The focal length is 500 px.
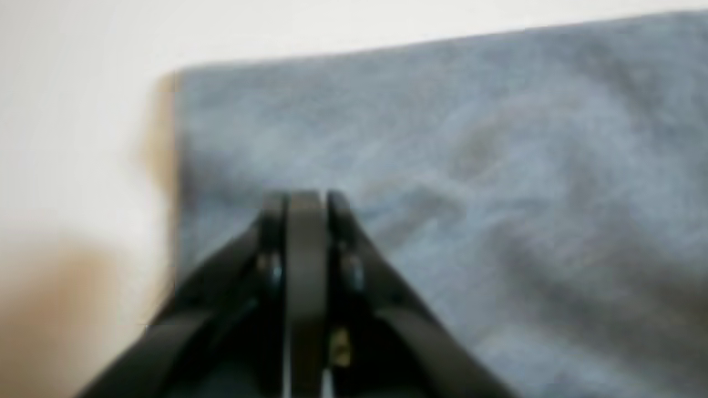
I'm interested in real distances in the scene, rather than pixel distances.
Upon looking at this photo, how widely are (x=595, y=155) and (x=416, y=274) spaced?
0.09m

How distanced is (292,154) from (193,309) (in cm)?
14.6

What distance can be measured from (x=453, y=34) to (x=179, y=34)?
0.13m

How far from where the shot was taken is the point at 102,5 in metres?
0.24

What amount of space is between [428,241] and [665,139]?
11.0cm

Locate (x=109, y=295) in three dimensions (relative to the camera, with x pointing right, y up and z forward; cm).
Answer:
(-10.8, -4.3, 20.7)

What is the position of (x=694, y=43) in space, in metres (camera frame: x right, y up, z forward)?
(0.144, 0.065, 0.233)

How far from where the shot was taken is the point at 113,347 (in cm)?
20.1

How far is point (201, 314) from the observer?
0.257 feet

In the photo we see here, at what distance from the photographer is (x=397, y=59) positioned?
0.23m

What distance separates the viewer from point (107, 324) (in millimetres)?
204

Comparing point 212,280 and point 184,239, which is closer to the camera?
point 212,280

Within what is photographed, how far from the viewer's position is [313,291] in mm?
95

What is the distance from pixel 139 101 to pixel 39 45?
0.195ft

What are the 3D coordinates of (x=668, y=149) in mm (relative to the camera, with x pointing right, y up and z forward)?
(132, 20, 228)

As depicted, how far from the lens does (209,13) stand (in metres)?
0.24

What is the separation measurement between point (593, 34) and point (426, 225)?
0.11 metres

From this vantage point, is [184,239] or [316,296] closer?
[316,296]

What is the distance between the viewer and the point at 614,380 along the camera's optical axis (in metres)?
0.20

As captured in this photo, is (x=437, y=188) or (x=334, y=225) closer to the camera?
(x=334, y=225)

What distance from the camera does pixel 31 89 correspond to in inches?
8.93
